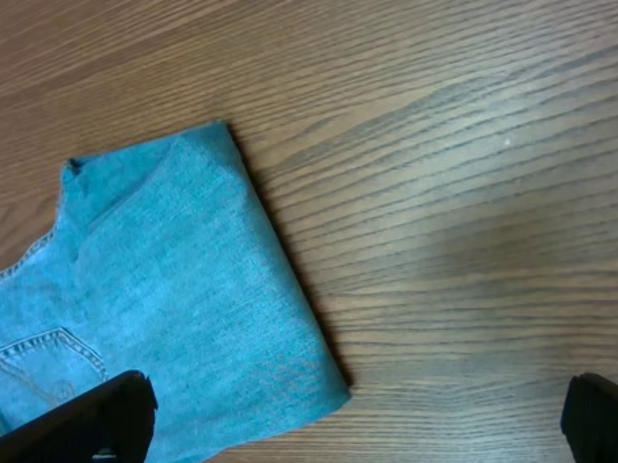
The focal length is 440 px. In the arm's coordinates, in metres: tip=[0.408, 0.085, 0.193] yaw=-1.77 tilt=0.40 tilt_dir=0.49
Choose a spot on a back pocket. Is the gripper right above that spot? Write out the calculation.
Back pocket: pixel (23, 379)
Spot straight below the gripper: (440, 251)
Offset right in the picture ≈ -0.365 m
Offset up in the picture ≈ -0.134 m
Picture right, in the arm's axes = (cos(yaw), sin(yaw)) = (cos(-1.77), sin(-1.77)) = (-0.198, -0.980)
Picture up, in the arm's axes = (-sin(yaw), cos(yaw)) = (0.980, -0.198)
Move = offset right * picture right + offset up * picture up = -0.365 * (-0.198, -0.980) + (-0.134) * (0.980, -0.198) = (-0.059, 0.384) m
Target = tip + move = (0.408, 0.085) + (-0.059, 0.384) = (0.349, 0.469) m
Distance to move = sqrt((-0.059)^2 + 0.384^2) = 0.389 m
Lined up (within 0.02 m)? 0.389 >= 0.02, so no
